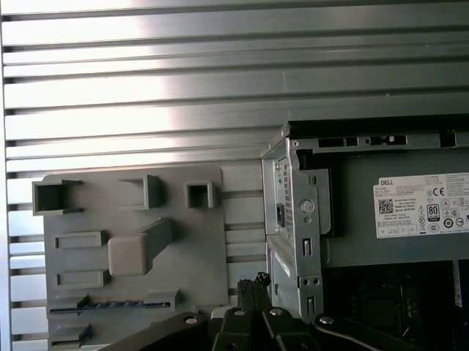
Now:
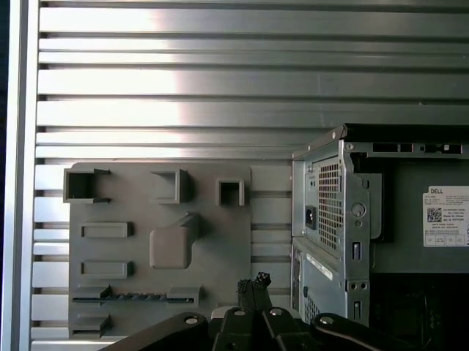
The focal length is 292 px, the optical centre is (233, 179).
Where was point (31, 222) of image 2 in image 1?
[5, 237]
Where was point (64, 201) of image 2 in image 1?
[34, 214]
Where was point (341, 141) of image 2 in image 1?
[287, 139]
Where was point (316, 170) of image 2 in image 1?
[281, 168]
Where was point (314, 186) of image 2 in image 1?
[281, 184]
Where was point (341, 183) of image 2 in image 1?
[289, 181]
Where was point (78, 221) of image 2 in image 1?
[51, 233]
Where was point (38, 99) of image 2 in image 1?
[5, 114]
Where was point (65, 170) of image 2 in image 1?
[33, 183]
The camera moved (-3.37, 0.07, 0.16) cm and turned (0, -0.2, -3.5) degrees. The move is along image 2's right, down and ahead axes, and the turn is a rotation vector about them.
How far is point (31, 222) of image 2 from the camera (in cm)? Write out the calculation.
Match in image 1: (5, 237)
Lens distortion: small
Corrected for the turn = (5, 237) rotated by (0, 0.2, 3.5) degrees = (4, 223)
Parallax in x = 4 − 31 = -27 px
Pixels from centre = 4 − 233 = -229 px
Depth = (focal length × move right − pixels from centre × move ahead) ÷ parallax = (292 × (-3.37) − (-229) × 0.16) ÷ (-27) = (-984.04 − (-36.64)) ÷ (-27) = -947.4 ÷ (-27) = 35.1 cm
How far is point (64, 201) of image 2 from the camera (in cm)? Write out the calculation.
Match in image 1: (34, 214)
Lens distortion: small
Corrected for the turn = (34, 214) rotated by (0, 0.2, 3.5) degrees = (34, 202)
Parallax in x = 34 − 64 = -30 px
Pixels from centre = 34 − 233 = -199 px
Depth = (focal length × move right − pixels from centre × move ahead) ÷ parallax = (292 × (-3.37) − (-199) × 0.16) ÷ (-30) = (-984.04 − (-31.84)) ÷ (-30) = -952.2 ÷ (-30) = 31.7 cm
